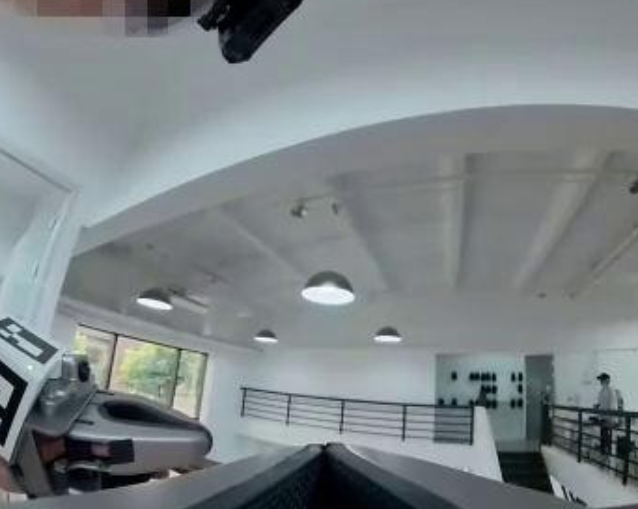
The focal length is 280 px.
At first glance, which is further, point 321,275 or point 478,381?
point 478,381

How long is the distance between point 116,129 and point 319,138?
2138 mm

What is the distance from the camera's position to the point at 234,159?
4.215ft

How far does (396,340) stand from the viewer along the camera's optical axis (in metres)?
5.17

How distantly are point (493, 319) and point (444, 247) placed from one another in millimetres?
2644

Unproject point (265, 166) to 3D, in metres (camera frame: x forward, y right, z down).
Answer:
(1.261, -0.237, -0.394)

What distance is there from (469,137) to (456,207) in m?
2.91

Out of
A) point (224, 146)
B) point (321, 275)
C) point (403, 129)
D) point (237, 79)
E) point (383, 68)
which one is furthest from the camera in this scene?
point (321, 275)

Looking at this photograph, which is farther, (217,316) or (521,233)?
(217,316)

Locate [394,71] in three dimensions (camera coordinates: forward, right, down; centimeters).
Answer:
(115.0, 31.8, -81.7)

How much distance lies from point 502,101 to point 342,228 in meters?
3.35

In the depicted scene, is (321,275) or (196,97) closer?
(196,97)

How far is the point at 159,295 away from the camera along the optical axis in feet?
12.85

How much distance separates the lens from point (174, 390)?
5969mm

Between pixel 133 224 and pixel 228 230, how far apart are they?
101.74 inches

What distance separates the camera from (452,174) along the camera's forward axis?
3090mm

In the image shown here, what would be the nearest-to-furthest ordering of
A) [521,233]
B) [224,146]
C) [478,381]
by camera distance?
[224,146], [521,233], [478,381]

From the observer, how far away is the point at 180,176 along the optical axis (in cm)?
146.4

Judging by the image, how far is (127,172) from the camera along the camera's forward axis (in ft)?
6.37

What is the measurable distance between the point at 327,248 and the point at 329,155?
363.9 cm

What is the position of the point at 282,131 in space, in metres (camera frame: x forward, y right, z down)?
(1.232, -0.162, -0.546)

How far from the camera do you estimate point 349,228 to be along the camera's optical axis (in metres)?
4.10

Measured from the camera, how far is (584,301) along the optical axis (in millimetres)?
5024
